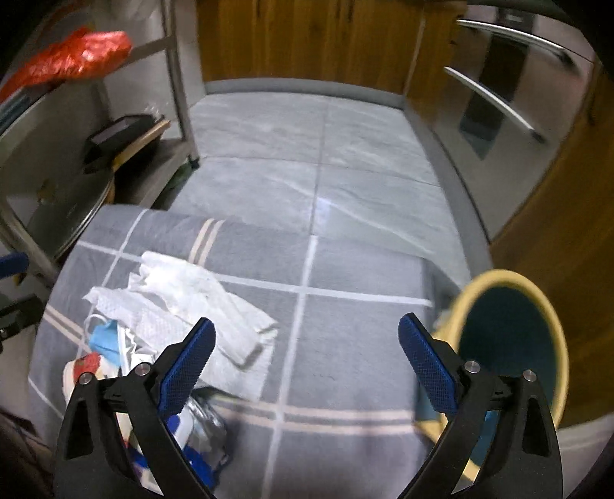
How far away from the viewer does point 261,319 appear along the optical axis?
0.210 m

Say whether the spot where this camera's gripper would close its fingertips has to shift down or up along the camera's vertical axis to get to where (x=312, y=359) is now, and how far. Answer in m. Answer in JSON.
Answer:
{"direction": "down", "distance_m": 0.058}

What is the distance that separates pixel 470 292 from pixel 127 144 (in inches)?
28.62

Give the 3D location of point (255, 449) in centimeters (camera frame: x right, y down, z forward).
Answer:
(-4.4, 16.6, 14.5)

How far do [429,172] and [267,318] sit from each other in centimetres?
84.1

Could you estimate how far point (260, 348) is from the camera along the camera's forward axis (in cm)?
19.9

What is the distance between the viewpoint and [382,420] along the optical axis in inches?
6.38

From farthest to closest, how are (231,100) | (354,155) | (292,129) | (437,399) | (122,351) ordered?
(231,100)
(292,129)
(354,155)
(122,351)
(437,399)

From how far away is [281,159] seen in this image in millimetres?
740

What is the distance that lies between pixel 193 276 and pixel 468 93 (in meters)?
0.853

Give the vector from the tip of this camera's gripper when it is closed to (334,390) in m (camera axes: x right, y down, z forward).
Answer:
(0.022, 0.082, 0.051)

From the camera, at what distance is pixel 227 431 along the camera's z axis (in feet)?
0.498

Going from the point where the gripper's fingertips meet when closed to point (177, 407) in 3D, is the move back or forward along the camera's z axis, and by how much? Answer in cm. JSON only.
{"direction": "back", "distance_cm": 6.8}

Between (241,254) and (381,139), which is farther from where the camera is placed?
(381,139)

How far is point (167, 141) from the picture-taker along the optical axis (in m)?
0.608

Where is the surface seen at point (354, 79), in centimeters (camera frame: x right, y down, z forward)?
(26.0, -97.0, 103.8)

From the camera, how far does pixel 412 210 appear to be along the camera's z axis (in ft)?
2.111

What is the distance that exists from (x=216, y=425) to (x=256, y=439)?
36 mm

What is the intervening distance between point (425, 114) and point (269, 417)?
1160mm

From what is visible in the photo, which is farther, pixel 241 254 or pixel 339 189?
pixel 339 189

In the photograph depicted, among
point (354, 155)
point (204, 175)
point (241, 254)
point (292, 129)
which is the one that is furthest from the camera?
point (292, 129)

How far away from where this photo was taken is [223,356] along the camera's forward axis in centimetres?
18.0

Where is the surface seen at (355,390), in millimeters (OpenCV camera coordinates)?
(42, 121, 179)

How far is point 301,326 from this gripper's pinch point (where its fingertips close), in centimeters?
9.0

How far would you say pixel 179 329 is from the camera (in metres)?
0.170

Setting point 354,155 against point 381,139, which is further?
point 381,139

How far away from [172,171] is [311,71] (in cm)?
99.4
